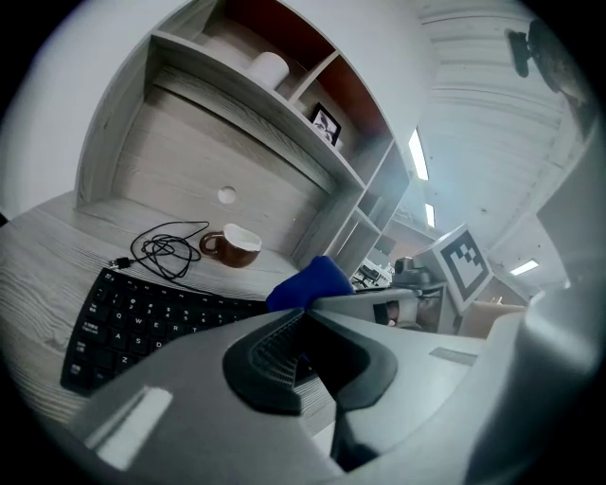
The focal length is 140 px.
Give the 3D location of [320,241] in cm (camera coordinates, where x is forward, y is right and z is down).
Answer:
(47.2, 6.0, 0.1)

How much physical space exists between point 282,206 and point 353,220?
372mm

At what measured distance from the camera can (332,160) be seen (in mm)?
340

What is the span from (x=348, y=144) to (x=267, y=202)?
0.364 meters

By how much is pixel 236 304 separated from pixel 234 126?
392 mm

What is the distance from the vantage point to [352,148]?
0.464m

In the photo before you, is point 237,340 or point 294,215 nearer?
point 237,340

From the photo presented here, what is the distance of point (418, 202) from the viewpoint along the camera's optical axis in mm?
3291

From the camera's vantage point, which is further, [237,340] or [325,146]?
[325,146]

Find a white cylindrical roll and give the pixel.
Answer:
(268, 67)

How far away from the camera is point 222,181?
33.3 cm

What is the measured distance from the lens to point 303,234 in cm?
54.2

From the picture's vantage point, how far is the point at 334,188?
0.494 metres

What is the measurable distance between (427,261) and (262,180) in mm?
409

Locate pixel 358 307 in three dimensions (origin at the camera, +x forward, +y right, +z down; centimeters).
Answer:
(11.9, 5.1, 6.1)

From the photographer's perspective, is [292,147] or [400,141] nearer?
[292,147]

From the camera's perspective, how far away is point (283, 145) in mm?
342

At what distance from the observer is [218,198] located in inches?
13.64
